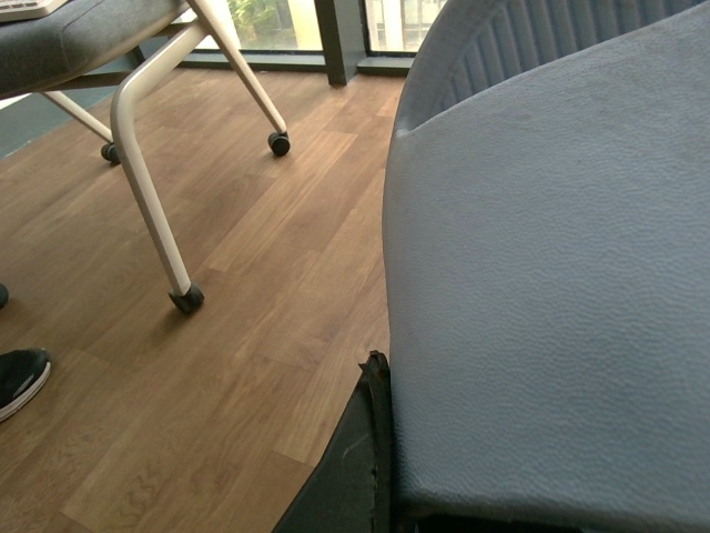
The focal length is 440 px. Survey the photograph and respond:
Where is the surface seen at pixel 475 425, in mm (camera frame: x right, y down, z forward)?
(17, 22, 63)

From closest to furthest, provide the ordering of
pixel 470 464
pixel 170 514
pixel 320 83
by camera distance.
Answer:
pixel 470 464 → pixel 170 514 → pixel 320 83

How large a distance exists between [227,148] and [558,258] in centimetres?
125.1

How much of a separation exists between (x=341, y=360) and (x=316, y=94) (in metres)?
0.994

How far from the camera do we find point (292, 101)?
1.361 metres

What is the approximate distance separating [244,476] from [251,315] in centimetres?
27.0

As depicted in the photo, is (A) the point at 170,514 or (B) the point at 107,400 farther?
(B) the point at 107,400

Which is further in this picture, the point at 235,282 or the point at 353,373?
the point at 235,282

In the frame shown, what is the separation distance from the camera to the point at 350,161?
106.7 cm

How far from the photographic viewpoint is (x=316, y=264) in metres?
0.821

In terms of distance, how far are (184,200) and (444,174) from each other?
3.494 ft

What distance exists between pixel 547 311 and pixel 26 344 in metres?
0.965

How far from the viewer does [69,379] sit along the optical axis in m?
0.720

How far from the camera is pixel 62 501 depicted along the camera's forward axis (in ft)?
1.889

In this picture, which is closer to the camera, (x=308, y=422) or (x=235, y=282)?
(x=308, y=422)

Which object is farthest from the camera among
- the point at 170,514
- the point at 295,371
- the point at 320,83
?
the point at 320,83

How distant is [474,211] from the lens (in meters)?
0.071

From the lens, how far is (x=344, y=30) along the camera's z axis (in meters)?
1.311

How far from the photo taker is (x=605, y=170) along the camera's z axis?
0.061 meters

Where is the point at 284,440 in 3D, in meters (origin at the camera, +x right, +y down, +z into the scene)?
(-0.093, 0.223, 0.587)

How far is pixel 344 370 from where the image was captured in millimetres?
649

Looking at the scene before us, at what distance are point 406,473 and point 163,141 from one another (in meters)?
1.415

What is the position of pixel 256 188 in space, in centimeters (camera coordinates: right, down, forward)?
(-22.9, -19.7, 103.6)
